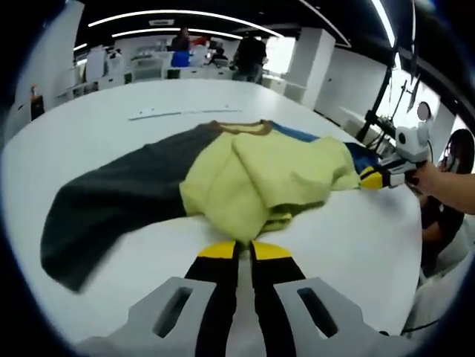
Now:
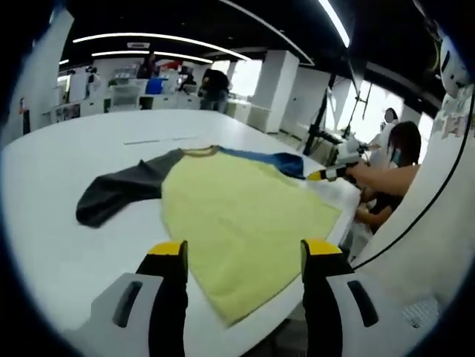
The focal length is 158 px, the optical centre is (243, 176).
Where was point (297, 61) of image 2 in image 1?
[333, 41]
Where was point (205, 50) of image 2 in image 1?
[235, 26]
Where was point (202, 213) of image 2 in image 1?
hidden
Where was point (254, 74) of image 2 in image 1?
[287, 51]
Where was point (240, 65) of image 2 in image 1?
[271, 41]
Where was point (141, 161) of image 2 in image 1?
[146, 145]
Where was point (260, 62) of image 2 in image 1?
[293, 39]
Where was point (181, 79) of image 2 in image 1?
[210, 53]
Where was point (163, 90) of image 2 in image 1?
[191, 63]
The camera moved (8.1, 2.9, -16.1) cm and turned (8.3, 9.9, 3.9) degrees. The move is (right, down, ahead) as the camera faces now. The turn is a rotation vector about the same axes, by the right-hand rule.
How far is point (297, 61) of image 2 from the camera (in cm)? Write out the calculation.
Same point in image 1: (333, 41)
Lens distortion: too large to triangulate
Estimated depth ≈ 362.1 cm
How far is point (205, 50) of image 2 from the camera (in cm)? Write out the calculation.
Same point in image 1: (235, 26)
Lens distortion: too large to triangulate
Estimated depth ≈ 475.8 cm
